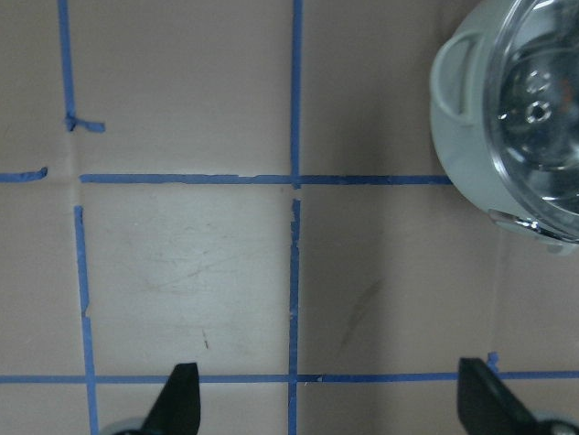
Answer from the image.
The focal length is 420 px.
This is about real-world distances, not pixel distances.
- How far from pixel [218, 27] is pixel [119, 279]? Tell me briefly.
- Pixel [119, 279] and pixel [218, 27] sit about 295 mm from each other.
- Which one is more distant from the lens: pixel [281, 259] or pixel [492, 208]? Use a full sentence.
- Comparing pixel [281, 259] with pixel [492, 208], the object at greater depth is pixel [281, 259].
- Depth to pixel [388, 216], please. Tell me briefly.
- The camera is separated from pixel [388, 216] by 474 mm.
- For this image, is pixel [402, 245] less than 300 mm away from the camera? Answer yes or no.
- no
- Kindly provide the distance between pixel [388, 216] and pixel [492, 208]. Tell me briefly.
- Straight-line distance, pixel [388, 216] to pixel [492, 208]: 112 mm.
